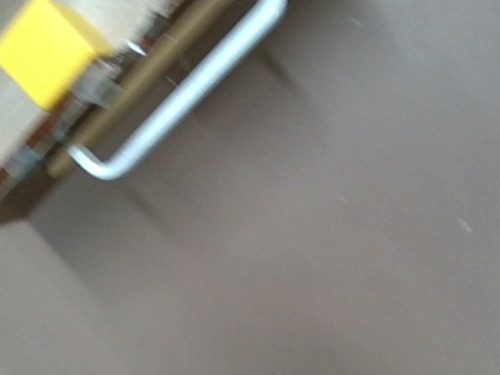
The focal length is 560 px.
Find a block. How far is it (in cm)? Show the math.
Location: (42, 48)
Opposite edges: (13, 17), (76, 76)
Size in pixels = √((76 − 13)² + (76 − 17)²) = 86 px
Physical size ≈ 5.3 cm
Distance from the camera = focal length × physical size / size in pixels = 560 × 5.3 / 86 = 34.5 cm
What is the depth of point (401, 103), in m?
0.461
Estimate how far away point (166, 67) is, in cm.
35.1
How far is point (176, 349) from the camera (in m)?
0.519
